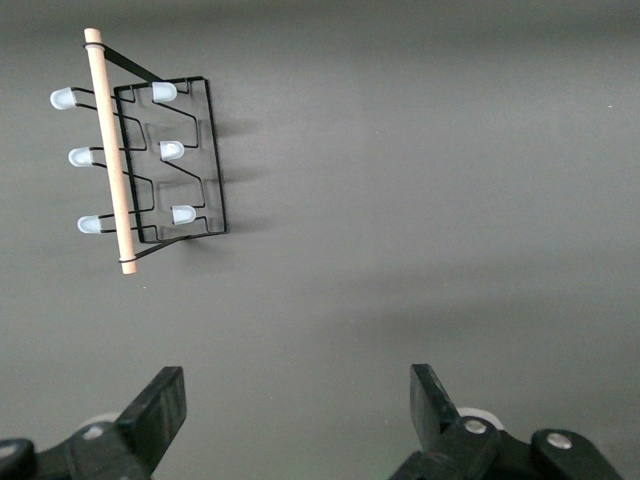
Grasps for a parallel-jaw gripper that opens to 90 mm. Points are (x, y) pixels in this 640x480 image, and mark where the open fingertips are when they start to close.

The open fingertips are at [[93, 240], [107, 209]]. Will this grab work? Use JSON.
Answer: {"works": true}

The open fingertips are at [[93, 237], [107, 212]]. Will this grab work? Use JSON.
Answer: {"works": true}

